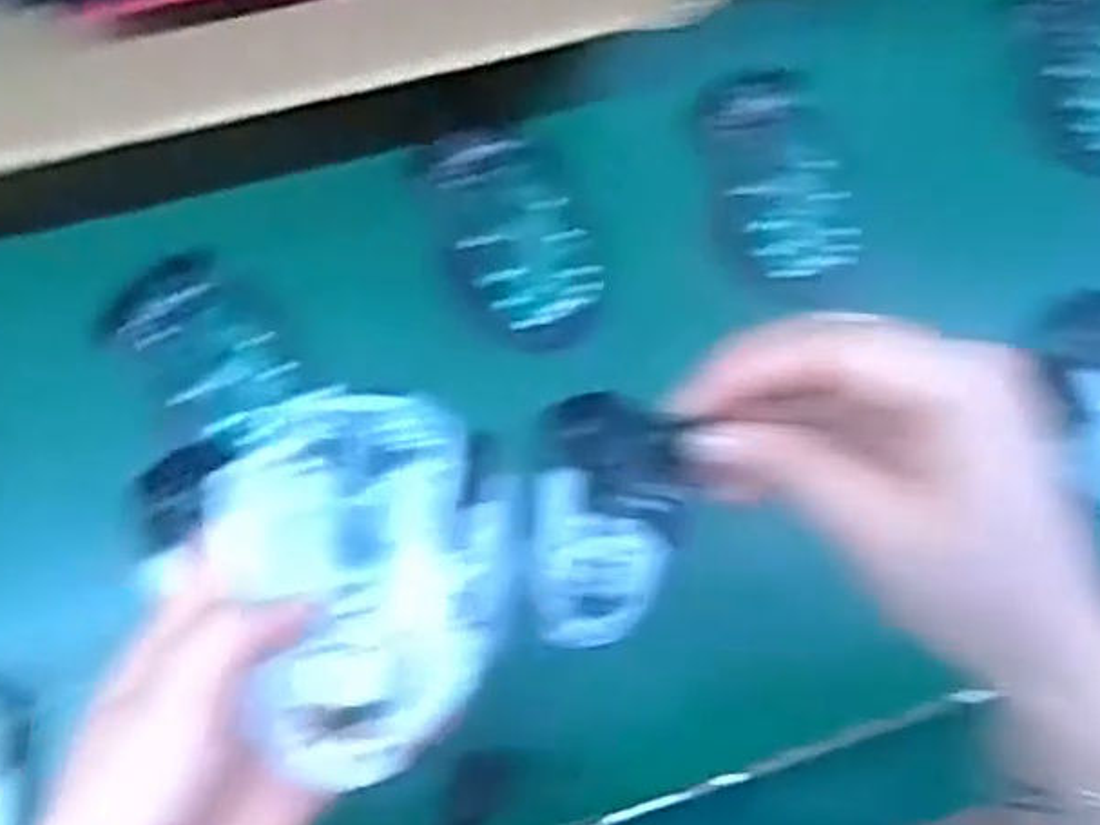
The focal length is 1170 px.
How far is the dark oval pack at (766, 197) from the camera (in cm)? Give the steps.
Edges: (752, 70), (806, 298)
Real size ≈ 11.8 cm
Size in the image = sqrt((806 - 752)^2 + (298 - 70)^2) = 234 px
Distance from the camera = focal length * real size / size in the image = 1170 * 11.8 / 234 = 59.0 cm
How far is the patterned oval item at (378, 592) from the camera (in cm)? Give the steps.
Edges: (342, 389), (342, 795)
Real size ≈ 12.3 cm
Size in the image = 795 - 389 = 406 px
Distance from the camera = focal length * real size / size in the image = 1170 * 12.3 / 406 = 35.4 cm
